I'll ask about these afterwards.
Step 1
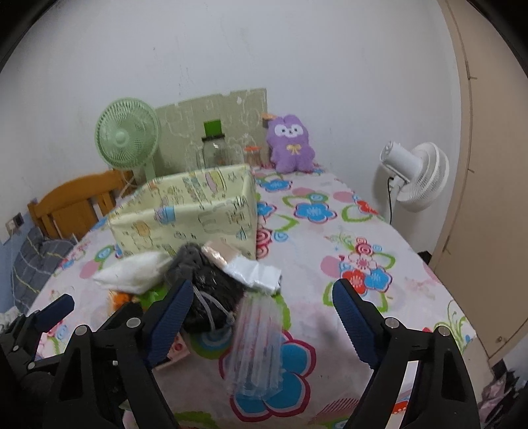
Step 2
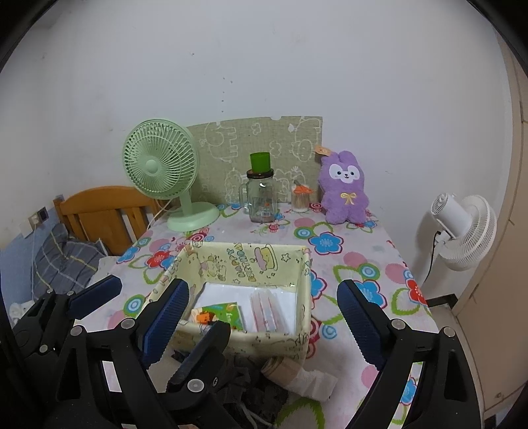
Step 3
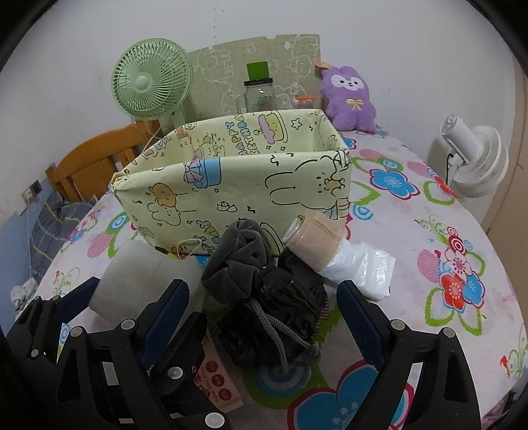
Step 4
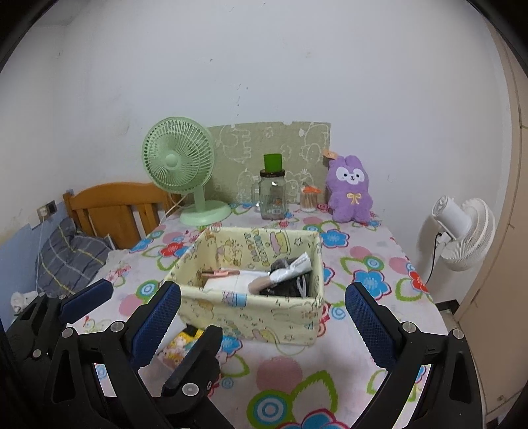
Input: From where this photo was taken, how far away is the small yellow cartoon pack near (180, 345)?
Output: 8.6 inches
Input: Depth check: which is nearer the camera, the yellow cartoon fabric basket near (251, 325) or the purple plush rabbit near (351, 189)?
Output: the yellow cartoon fabric basket
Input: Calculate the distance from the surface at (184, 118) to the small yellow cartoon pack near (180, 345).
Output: 18.6 inches
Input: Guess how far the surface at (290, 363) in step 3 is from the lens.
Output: 4.4 inches
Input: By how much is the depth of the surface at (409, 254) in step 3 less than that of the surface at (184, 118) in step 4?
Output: 10.3 inches
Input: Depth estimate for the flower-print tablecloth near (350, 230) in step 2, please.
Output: 19.3 inches
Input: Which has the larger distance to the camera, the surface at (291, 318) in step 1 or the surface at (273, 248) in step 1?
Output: the surface at (273, 248) in step 1
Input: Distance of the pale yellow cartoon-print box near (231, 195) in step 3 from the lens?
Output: 5.4 inches
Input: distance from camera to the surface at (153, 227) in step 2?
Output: 23.0 inches
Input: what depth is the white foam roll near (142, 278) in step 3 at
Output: 4.7 inches
